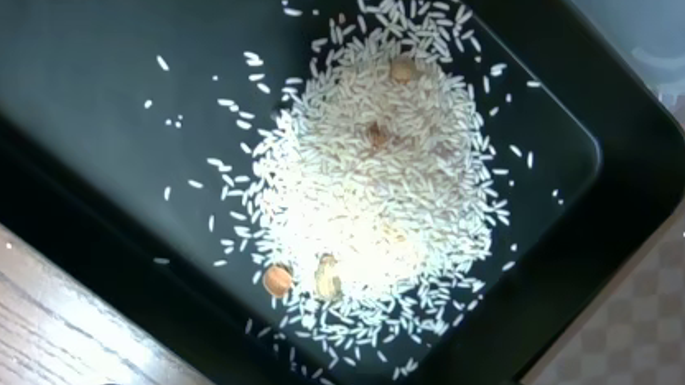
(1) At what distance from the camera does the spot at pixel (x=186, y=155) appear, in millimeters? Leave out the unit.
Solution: 221
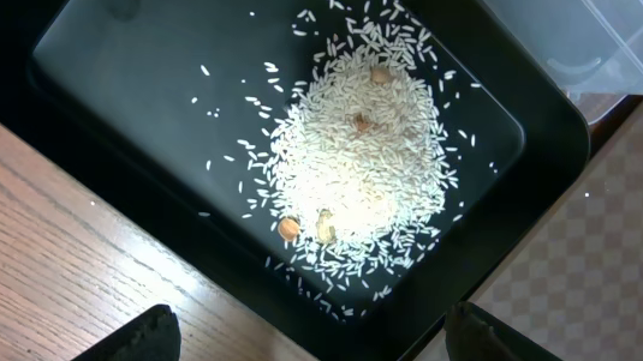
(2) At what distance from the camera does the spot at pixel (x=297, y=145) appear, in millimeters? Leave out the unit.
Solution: 226
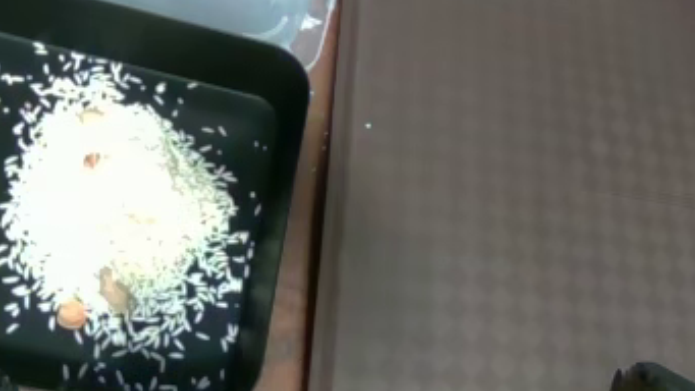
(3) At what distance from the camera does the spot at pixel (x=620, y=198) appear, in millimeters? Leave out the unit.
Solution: 417
